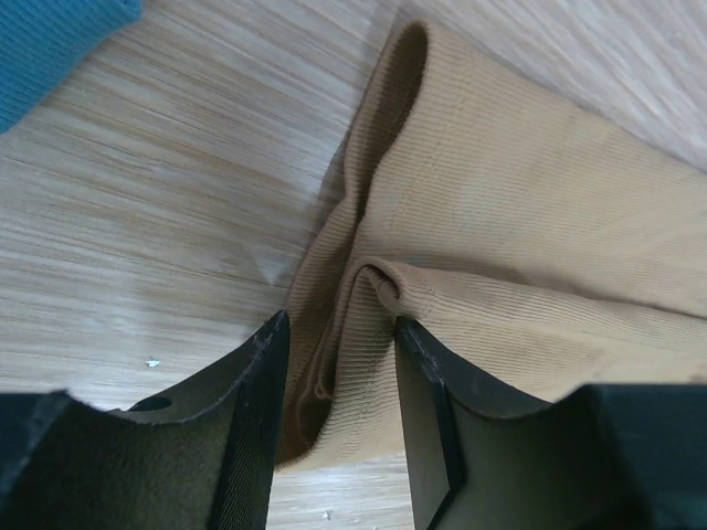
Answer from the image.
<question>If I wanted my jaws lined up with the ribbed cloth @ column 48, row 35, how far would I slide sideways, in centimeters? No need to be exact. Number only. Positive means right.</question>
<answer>-5</answer>
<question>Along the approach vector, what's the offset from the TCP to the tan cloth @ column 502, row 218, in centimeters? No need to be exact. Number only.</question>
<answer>4</answer>
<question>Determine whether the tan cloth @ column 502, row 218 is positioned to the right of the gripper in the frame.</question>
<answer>Yes</answer>
